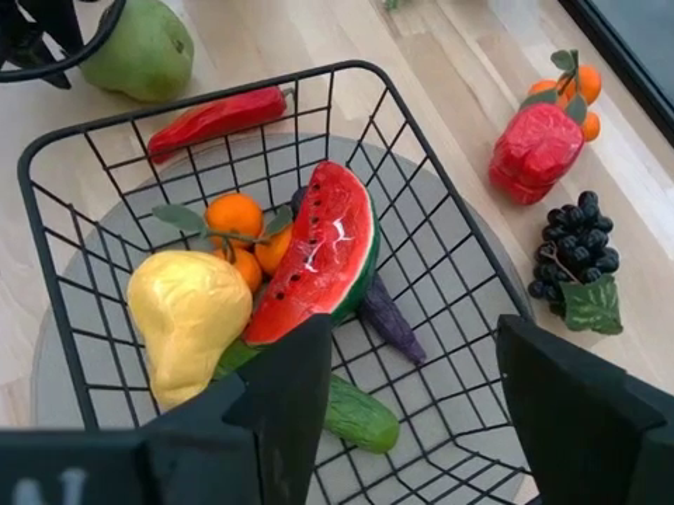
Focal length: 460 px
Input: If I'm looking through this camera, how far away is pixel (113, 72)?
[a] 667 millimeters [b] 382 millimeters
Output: b
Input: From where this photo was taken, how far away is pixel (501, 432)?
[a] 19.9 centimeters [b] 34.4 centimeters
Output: b
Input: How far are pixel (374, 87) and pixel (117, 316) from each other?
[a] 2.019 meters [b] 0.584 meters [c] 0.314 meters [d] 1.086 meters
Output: c
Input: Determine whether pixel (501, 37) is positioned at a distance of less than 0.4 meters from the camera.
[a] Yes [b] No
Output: b
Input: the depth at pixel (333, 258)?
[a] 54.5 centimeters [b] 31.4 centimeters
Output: b
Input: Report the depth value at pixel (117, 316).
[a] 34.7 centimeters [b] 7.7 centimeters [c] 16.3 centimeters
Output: a
